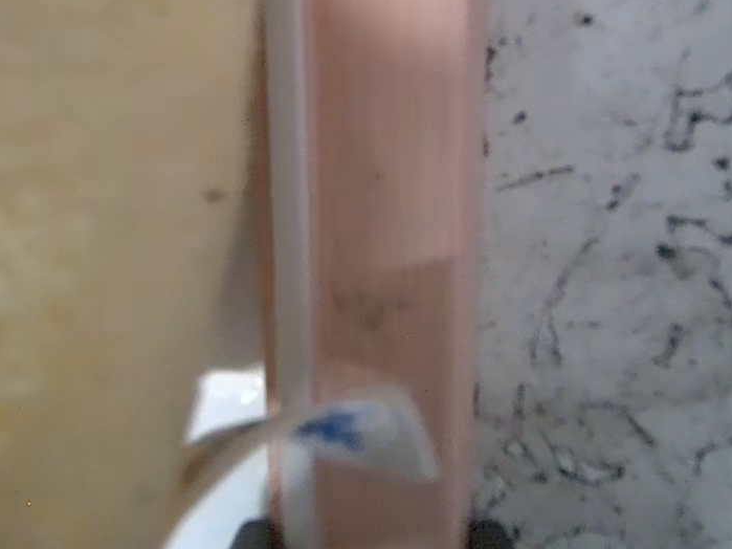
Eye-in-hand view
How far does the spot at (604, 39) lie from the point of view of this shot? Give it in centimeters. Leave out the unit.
7.7

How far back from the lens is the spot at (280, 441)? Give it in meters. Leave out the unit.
0.084

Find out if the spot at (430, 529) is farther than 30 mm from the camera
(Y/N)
Y

